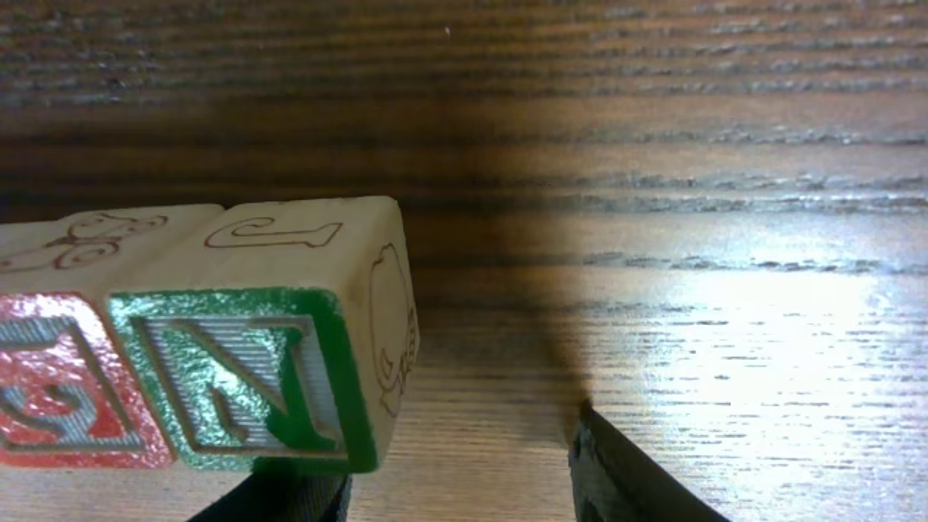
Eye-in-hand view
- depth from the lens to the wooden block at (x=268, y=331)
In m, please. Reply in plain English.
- The wooden block at (x=268, y=331) sits 0.055 meters from the camera.
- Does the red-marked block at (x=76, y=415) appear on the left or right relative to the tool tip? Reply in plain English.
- With the gripper as reference, the red-marked block at (x=76, y=415) sits to the left.
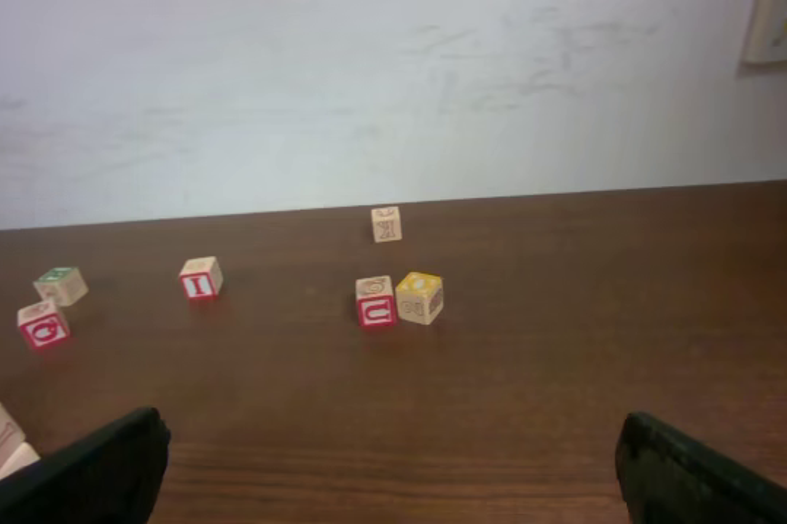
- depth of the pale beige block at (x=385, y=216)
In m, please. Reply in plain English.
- The pale beige block at (x=385, y=216) sits 0.528 meters from the camera.
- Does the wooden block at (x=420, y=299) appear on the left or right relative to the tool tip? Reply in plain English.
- With the gripper as reference, the wooden block at (x=420, y=299) sits to the right.
